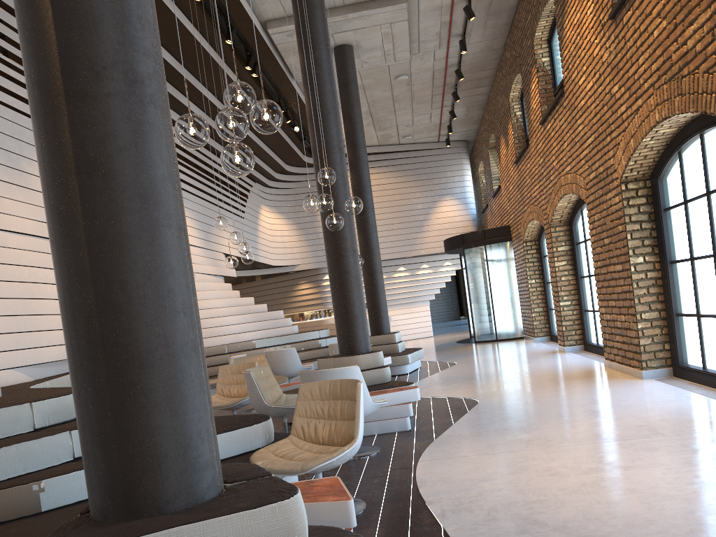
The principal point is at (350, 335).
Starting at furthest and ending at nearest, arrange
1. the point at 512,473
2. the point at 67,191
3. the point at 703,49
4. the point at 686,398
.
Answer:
1. the point at 686,398
2. the point at 703,49
3. the point at 512,473
4. the point at 67,191

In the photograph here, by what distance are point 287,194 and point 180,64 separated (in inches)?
336

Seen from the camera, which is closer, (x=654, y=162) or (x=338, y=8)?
(x=654, y=162)

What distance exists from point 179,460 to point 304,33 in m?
6.35

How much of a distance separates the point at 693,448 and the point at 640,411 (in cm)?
133

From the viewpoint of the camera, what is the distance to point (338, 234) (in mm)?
6895

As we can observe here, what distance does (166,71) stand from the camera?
10.3 meters

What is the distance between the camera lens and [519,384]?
305 inches

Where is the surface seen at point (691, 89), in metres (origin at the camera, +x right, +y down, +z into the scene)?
(2.71, -1.95, 4.90)

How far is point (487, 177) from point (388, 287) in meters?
4.72

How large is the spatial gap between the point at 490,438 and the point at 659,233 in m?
3.42

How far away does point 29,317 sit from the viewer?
6674 millimetres

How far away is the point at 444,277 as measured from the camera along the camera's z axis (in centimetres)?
2104

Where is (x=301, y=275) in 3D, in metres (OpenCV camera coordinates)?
(-1.60, -1.91, 19.83)

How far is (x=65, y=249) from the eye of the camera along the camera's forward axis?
1628 mm

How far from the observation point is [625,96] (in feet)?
20.8

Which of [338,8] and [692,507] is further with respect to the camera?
[338,8]

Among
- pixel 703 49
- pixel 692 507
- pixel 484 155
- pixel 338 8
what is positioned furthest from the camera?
pixel 484 155

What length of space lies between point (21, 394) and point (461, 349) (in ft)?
35.8

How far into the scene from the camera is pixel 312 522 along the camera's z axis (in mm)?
2730

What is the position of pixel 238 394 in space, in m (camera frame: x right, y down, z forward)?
(-1.33, 0.70, 7.29)

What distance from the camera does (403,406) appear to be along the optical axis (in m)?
5.87

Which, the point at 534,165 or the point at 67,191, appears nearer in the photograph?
the point at 67,191
